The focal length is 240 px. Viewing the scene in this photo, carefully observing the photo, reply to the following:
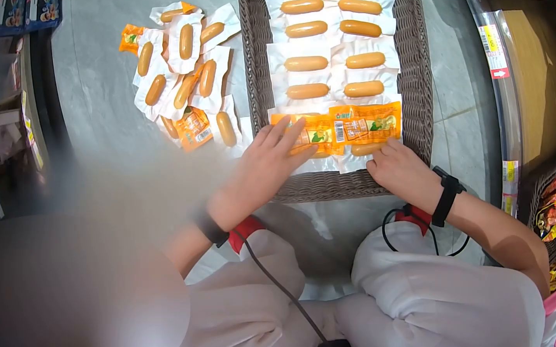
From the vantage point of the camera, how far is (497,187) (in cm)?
41.5

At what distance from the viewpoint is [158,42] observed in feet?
1.226

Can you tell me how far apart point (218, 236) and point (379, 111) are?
314 mm

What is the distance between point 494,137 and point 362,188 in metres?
0.365

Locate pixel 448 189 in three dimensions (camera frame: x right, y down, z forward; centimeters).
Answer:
(23.1, 2.6, 26.7)

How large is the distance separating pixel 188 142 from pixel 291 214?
0.253 m

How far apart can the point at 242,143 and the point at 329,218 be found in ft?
0.766

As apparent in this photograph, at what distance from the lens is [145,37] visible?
374 millimetres

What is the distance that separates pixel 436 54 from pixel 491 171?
0.313 m

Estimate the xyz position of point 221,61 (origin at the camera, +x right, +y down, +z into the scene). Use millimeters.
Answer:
(-104, -202, 394)

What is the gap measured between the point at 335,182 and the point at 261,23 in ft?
0.982

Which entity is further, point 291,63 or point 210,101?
point 210,101

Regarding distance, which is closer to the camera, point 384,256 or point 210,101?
point 384,256

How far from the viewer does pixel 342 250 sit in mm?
521

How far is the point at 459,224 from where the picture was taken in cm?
25.5

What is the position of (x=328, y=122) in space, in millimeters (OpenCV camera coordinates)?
(84, -85, 392)

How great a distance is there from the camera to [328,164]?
1.396ft

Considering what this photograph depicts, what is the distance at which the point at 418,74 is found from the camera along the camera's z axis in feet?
1.035

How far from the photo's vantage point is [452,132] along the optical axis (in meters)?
0.393

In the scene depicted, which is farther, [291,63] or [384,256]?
[291,63]

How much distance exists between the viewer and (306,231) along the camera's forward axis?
0.505 metres
